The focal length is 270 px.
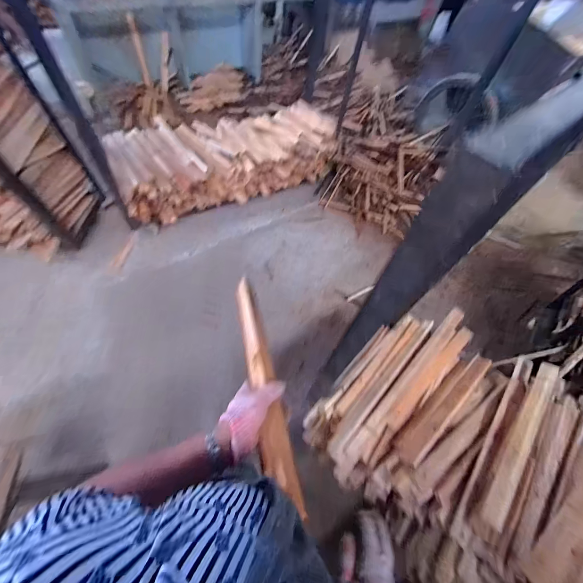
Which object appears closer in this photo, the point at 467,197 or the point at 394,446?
the point at 467,197

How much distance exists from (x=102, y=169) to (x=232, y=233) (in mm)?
855

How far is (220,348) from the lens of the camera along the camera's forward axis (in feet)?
5.389

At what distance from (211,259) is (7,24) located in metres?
1.422

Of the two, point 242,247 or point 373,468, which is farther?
point 242,247

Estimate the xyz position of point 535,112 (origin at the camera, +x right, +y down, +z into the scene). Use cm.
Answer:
(24.0, -17.7, 26.4)

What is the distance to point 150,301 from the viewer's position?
1.716 metres

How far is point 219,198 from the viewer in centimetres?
182.1

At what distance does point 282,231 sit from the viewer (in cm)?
204.8

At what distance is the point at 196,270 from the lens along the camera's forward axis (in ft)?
6.221

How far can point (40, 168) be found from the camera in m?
1.483

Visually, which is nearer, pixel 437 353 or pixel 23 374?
pixel 437 353

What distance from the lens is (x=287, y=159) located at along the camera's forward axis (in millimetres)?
1843

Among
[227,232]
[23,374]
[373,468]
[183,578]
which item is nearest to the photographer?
[183,578]

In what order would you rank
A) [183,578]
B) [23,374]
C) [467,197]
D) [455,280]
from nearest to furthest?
[183,578] < [467,197] < [23,374] < [455,280]

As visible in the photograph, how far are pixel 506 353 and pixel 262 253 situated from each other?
1.779 meters

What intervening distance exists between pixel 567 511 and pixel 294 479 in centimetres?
74.3

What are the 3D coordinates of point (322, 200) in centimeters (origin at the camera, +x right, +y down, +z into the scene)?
(27.1, -78.5, 232.1)

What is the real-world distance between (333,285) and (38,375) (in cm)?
169.2

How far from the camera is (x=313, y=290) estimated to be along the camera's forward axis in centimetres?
173.9

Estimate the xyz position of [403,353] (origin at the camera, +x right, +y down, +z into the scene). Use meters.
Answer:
(0.409, 0.224, 0.976)

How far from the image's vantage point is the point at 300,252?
1.875 m

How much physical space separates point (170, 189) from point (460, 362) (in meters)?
1.766
